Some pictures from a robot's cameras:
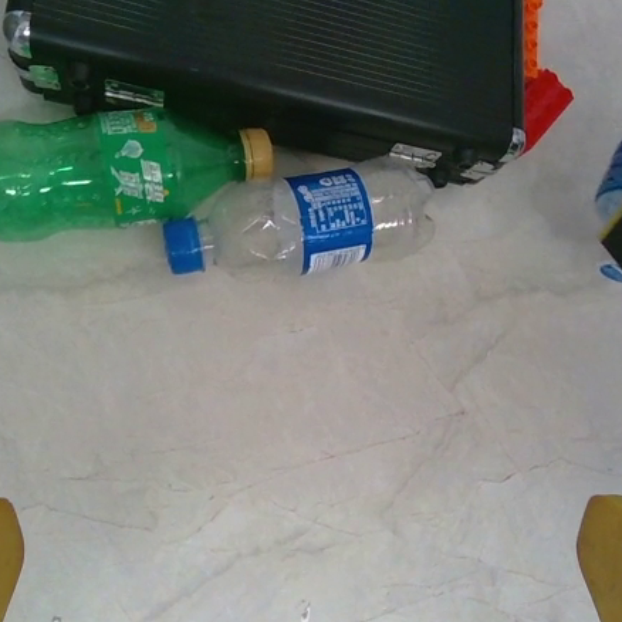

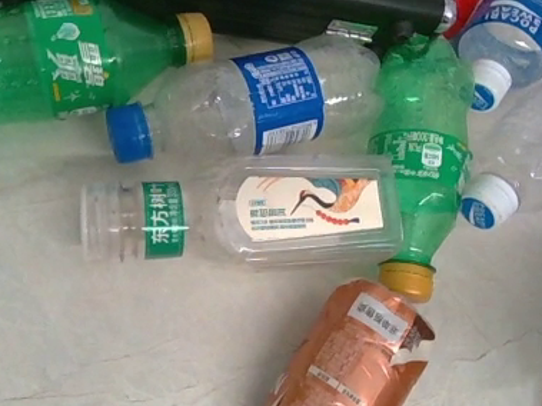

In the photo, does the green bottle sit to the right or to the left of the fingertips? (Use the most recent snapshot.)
left
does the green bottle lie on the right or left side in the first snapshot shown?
left
